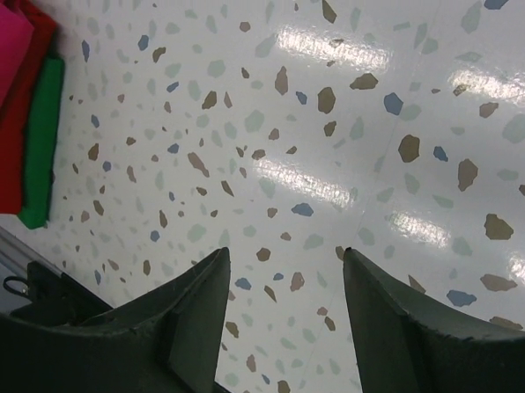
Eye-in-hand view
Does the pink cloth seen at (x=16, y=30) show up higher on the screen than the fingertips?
Yes.
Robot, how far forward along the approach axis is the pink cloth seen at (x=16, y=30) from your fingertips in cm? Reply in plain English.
27.1 cm.
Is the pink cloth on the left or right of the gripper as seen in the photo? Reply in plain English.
The answer is left.
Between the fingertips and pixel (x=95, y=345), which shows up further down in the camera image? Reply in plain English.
Pixel (x=95, y=345) is further down in the camera image.
